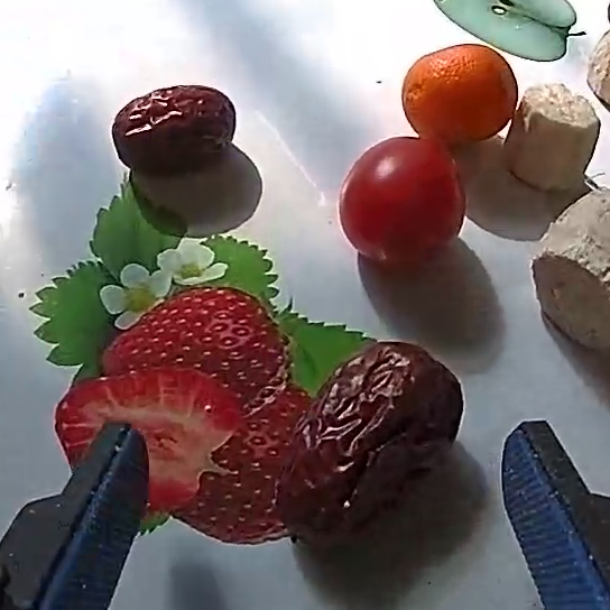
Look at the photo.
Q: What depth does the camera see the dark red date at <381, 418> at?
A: about 12.2cm
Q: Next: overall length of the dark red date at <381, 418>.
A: about 4.3cm
